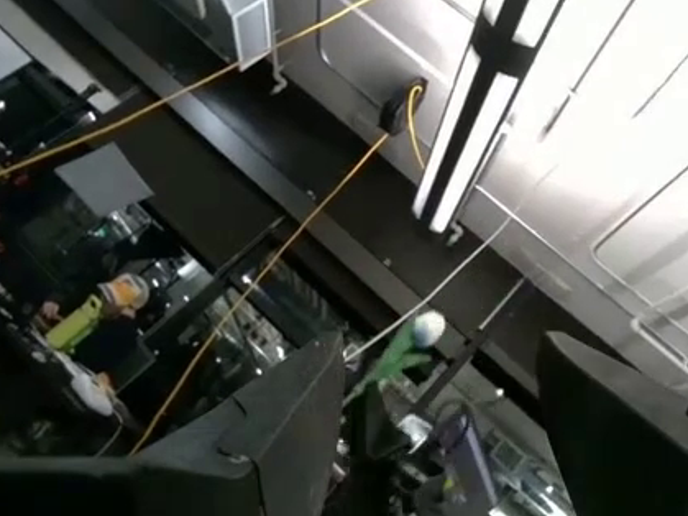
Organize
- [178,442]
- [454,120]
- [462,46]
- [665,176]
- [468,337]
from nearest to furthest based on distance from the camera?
[178,442]
[454,120]
[665,176]
[462,46]
[468,337]

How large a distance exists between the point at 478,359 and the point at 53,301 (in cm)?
262.9

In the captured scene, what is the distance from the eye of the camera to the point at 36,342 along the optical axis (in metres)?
2.113

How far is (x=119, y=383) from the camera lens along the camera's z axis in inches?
118.12

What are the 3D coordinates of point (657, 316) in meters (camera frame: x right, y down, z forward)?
(1.945, 0.361, 3.146)

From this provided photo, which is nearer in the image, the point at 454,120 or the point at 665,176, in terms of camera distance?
the point at 454,120

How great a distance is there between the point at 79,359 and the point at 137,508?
296.1cm

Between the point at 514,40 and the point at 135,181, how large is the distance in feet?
8.884

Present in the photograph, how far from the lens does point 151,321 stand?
3533 millimetres

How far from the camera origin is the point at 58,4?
13.005 ft

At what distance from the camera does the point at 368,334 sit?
371.3cm

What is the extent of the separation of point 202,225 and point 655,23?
2863 mm

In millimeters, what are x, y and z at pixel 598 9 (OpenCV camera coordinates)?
(1050, -1026, 2126)

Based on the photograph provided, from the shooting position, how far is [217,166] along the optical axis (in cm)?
385.0

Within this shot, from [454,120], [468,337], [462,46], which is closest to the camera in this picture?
[454,120]

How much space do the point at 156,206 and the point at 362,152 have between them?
150.5 cm

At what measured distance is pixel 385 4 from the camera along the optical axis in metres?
3.033

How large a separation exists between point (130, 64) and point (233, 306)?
1870mm

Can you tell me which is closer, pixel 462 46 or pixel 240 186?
pixel 462 46

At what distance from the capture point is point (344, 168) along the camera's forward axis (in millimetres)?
3936

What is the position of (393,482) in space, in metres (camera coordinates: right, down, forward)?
(0.052, 0.235, 0.549)

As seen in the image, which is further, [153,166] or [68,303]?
[153,166]

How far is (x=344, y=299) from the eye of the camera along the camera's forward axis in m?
3.679
